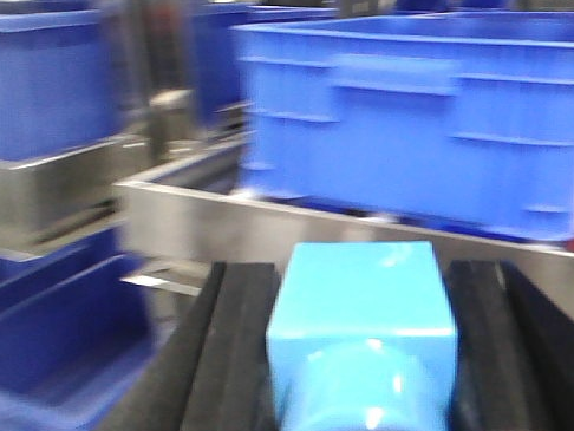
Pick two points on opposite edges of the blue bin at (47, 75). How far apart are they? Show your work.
Real span ≈ 15.6 cm
Edge pixels: (45, 13), (50, 154)
Span in pixels = sqrt((50 - 45)^2 + (154 - 13)^2) = 141 px
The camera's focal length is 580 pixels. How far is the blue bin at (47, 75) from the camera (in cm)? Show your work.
Distance = focal length * real span / span in pixels = 580 * 15.6 / 141 = 64.2 cm
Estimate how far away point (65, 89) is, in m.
0.674
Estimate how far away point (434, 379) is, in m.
0.095
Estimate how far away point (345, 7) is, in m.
1.004
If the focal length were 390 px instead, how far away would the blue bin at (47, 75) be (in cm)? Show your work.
Distance = focal length * real span / span in pixels = 390 * 15.6 / 141 = 43.1 cm
